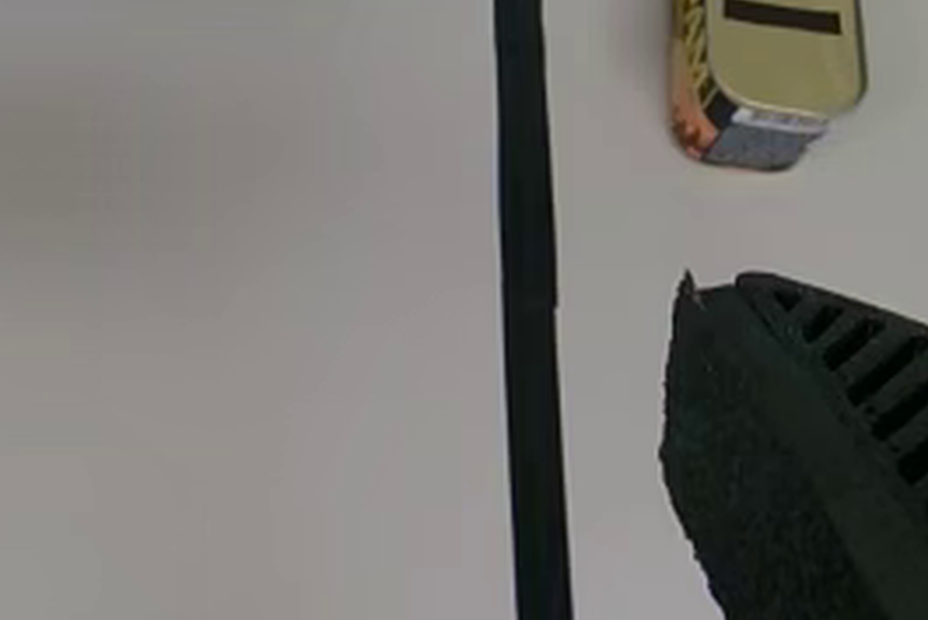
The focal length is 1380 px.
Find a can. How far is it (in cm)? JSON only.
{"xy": [765, 5], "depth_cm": 48.1}
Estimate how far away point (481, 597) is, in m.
0.430
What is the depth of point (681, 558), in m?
0.440
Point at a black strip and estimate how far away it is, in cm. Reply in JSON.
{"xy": [523, 110], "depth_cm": 50.8}
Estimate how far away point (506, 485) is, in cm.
44.7
